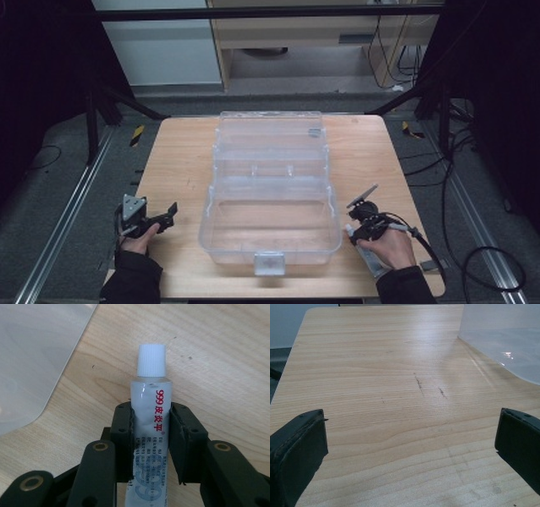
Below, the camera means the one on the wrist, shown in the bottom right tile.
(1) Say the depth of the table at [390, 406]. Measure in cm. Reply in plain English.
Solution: The z-distance from the camera to the table at [390, 406] is 22.8 centimetres.
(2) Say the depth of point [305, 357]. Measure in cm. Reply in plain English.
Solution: The z-distance from the camera to point [305, 357] is 29.0 centimetres.
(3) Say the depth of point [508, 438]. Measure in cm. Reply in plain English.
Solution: The z-distance from the camera to point [508, 438] is 9.5 centimetres.
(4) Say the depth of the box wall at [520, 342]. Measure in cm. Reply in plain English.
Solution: The z-distance from the camera to the box wall at [520, 342] is 27.4 centimetres.
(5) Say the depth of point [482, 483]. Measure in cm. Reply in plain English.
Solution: The z-distance from the camera to point [482, 483] is 16.8 centimetres.
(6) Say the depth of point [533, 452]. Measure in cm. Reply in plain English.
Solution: The z-distance from the camera to point [533, 452] is 8.1 centimetres.
